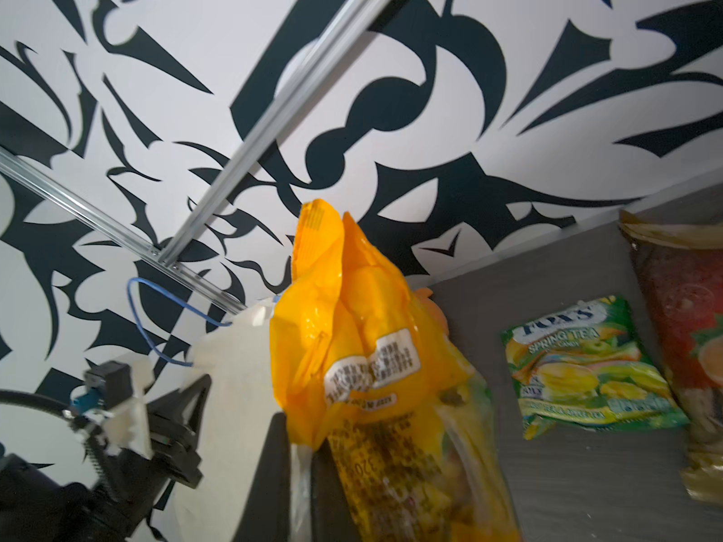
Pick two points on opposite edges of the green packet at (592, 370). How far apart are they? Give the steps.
Actual size ~ 13.6 cm
Edges: (577, 304), (606, 430)
Size in the image = sqrt((606 - 577)**2 + (430 - 304)**2) = 129 px
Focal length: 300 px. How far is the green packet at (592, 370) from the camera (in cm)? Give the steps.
Distance from the camera = focal length * actual size / size in the image = 300 * 13.6 / 129 = 31.6 cm
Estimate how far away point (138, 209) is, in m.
0.665
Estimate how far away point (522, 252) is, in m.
0.484
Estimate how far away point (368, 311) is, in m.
0.107
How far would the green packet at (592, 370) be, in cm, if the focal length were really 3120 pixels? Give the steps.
Distance from the camera = focal length * actual size / size in the image = 3120 * 13.6 / 129 = 328.9 cm
